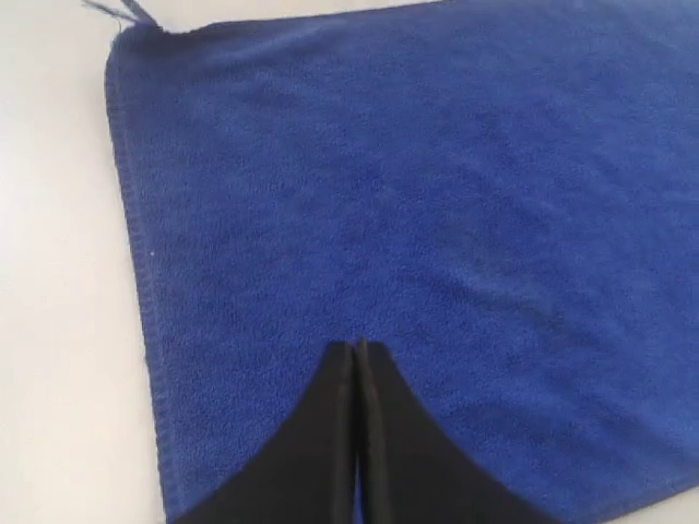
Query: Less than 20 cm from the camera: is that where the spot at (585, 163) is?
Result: Nope
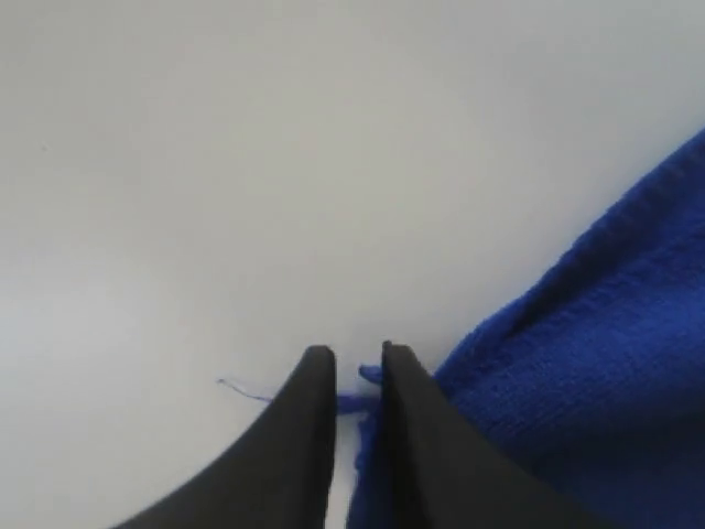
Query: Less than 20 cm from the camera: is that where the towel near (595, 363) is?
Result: Yep
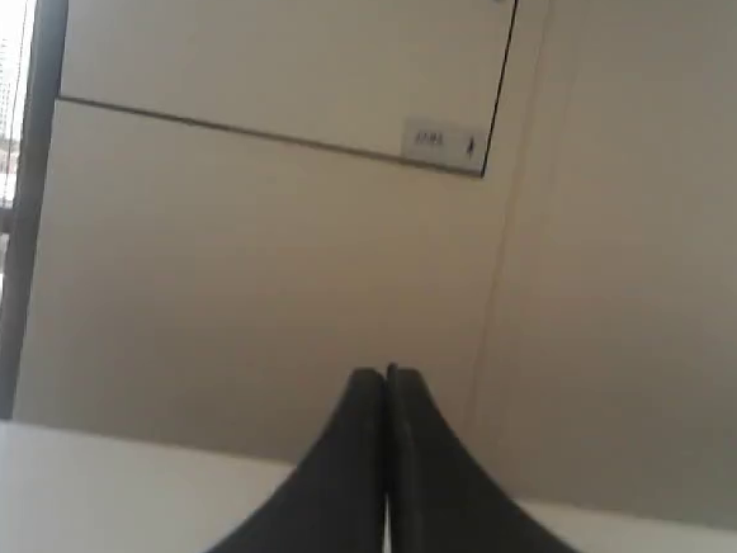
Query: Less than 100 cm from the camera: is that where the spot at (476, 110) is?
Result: Yep
